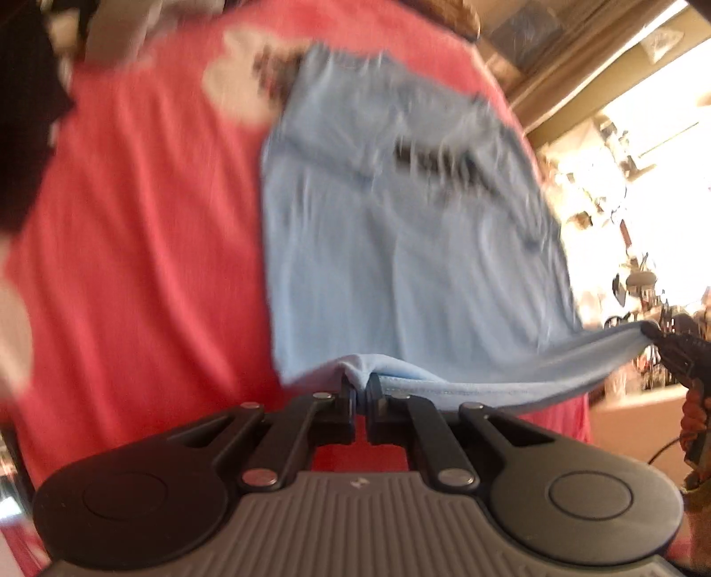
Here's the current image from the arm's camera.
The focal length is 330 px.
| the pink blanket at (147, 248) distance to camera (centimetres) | 21.9 |
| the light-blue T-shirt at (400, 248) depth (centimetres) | 33.3 |
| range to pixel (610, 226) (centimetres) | 211.3 |
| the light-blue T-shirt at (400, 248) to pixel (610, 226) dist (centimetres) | 278.9 |
